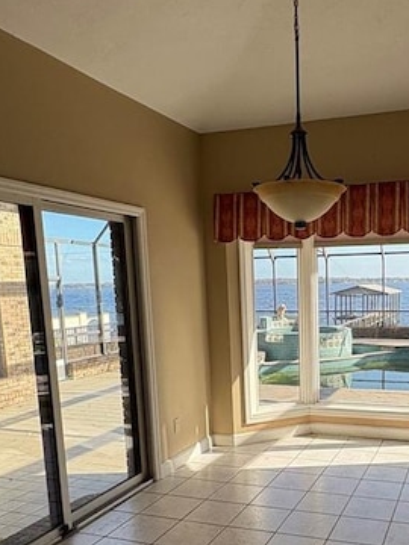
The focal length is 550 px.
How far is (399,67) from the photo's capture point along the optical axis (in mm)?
3638

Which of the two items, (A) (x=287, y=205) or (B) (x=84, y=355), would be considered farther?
(B) (x=84, y=355)

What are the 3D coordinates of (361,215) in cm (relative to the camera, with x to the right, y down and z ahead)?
(123, -42, 421)

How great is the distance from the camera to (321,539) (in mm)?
2883

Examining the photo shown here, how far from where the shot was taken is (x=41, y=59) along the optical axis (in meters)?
3.40

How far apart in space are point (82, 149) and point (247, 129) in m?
1.55

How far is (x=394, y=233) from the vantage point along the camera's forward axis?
165 inches

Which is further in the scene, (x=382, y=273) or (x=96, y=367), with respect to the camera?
(x=382, y=273)

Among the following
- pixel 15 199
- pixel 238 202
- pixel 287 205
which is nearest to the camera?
pixel 287 205

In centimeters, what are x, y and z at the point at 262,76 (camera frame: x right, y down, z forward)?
(44, -128, 396)

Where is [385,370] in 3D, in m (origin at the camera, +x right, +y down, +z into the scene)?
(1.70, 0.92, 4.84)

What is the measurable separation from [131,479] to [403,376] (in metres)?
2.54

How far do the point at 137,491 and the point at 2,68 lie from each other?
271 centimetres

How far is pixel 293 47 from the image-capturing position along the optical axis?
11.9 feet

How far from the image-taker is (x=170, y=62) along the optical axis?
3779mm

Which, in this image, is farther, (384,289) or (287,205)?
(384,289)

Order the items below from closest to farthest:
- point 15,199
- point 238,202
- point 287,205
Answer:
point 287,205, point 15,199, point 238,202

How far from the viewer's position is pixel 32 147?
3.32 metres

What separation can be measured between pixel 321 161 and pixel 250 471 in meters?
2.52

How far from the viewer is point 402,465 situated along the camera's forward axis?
12.9ft

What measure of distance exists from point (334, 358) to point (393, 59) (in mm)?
2600

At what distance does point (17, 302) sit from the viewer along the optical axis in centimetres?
329

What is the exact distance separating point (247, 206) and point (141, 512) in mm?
2469
